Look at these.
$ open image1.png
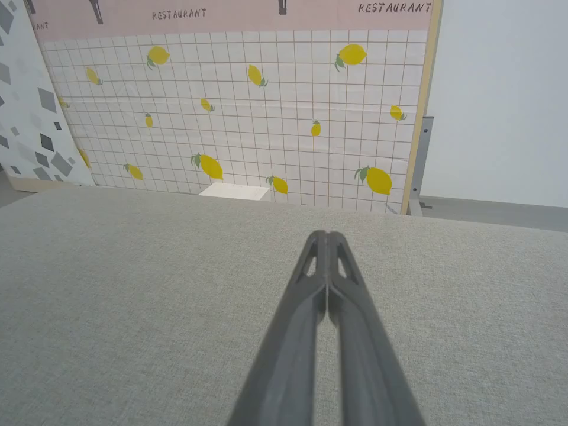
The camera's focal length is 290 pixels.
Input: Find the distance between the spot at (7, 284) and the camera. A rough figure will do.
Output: 35 centimeters.
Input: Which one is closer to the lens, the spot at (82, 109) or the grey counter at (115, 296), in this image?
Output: The grey counter at (115, 296).
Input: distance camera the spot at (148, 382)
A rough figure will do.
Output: 23 centimeters.
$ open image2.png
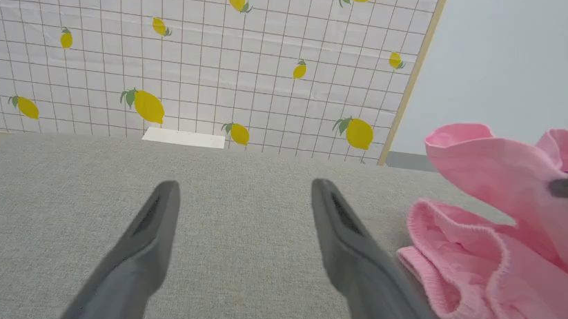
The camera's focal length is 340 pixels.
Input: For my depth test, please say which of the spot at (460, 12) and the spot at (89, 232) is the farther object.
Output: The spot at (460, 12).
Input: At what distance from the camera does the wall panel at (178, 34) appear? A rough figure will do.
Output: 81 centimeters.
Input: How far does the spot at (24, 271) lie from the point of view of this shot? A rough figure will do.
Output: 21 centimeters.
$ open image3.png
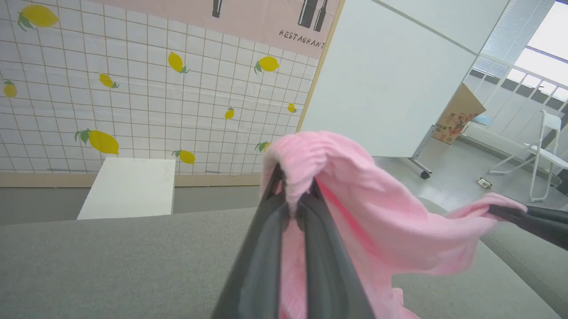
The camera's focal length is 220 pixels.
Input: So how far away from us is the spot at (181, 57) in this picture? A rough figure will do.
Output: 64 centimeters.
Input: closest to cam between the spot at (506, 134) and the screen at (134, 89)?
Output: The screen at (134, 89).
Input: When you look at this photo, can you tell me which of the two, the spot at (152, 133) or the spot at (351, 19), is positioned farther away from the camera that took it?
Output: The spot at (351, 19).
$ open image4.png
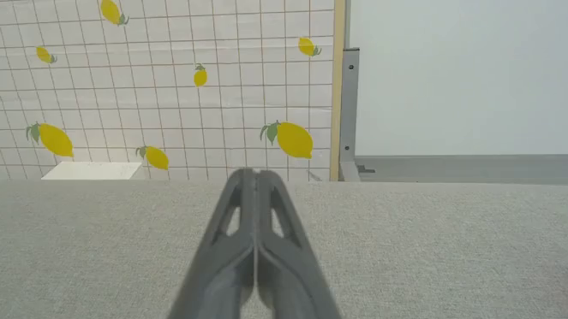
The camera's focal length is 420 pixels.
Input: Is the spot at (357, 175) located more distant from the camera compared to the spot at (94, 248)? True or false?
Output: True.
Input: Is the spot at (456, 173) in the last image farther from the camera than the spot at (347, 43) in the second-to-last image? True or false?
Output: True.
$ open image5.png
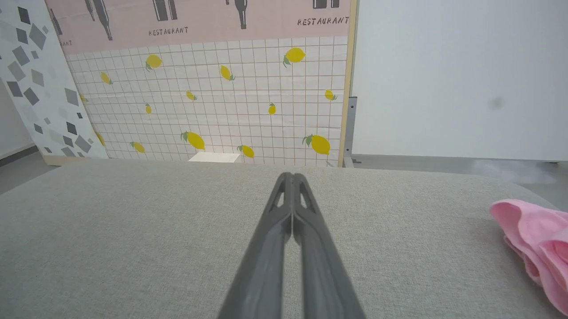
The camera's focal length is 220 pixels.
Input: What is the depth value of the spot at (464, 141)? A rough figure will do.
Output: 97 centimeters.
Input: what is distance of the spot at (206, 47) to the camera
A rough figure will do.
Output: 85 centimeters.
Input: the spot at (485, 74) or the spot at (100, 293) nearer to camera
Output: The spot at (100, 293).
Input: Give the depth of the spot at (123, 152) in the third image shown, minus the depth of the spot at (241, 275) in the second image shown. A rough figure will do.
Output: 49 centimeters.
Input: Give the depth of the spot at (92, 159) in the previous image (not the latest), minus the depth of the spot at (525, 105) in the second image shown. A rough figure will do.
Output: -16 centimeters.
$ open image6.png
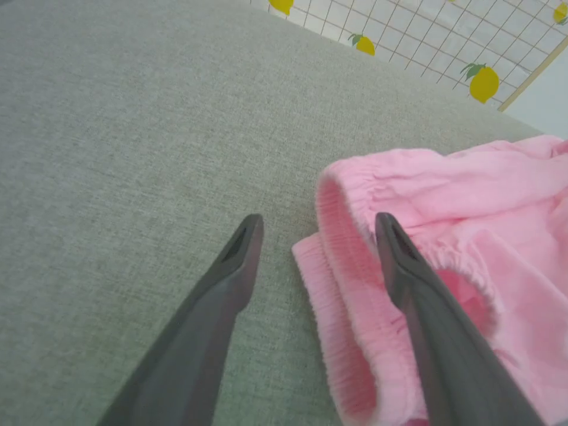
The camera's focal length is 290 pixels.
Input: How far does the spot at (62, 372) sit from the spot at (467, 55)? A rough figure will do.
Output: 91 centimeters.
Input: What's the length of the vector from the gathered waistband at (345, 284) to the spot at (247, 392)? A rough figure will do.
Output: 6 centimeters.
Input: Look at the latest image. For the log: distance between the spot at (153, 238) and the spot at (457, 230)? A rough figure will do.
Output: 14 centimeters.
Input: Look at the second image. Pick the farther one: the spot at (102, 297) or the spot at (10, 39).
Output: The spot at (10, 39).
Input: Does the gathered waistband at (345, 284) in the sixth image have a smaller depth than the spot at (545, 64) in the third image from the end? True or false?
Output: True.
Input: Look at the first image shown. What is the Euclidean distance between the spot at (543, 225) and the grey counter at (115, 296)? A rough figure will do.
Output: 124 centimeters.
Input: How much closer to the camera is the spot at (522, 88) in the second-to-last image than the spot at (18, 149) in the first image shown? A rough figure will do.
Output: 54 centimeters.
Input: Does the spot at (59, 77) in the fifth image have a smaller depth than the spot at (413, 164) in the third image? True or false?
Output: True.
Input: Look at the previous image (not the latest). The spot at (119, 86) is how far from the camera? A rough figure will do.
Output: 99 centimeters.
